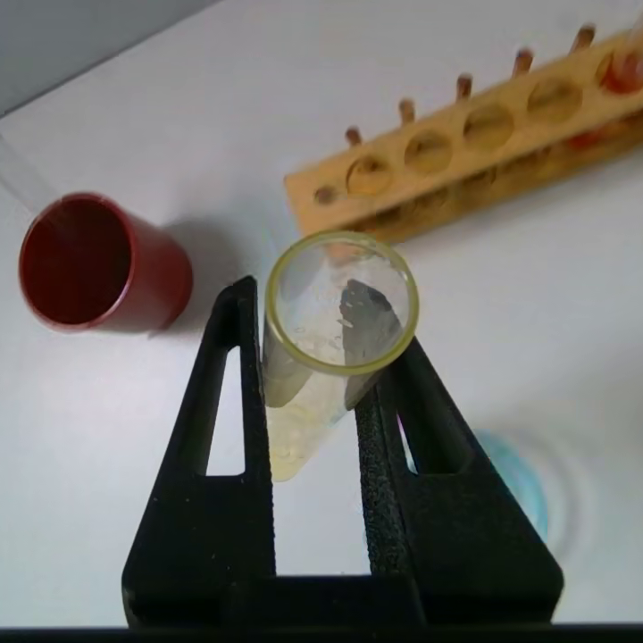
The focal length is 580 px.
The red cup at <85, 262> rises 9.3 centimetres from the table.
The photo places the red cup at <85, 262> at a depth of 38.9 centimetres.
